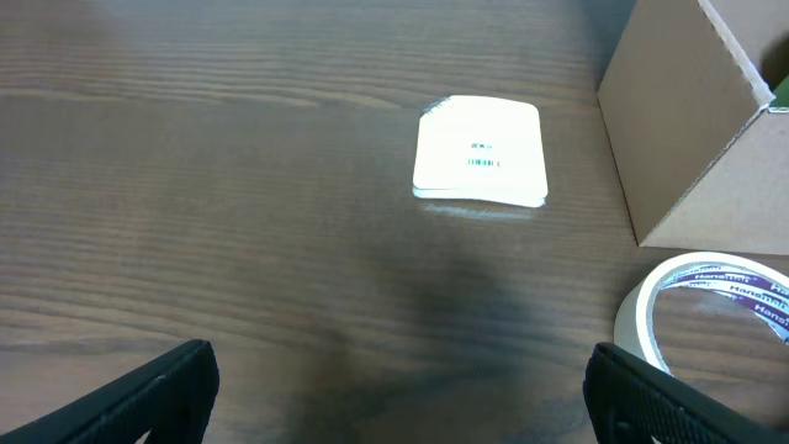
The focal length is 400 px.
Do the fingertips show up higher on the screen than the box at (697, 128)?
no
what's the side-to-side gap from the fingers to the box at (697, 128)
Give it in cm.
13.4 centimeters right
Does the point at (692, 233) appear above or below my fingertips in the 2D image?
above
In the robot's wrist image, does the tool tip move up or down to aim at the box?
up
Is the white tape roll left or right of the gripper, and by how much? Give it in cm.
15.9 centimeters right
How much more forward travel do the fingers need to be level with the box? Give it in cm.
10.6 centimeters
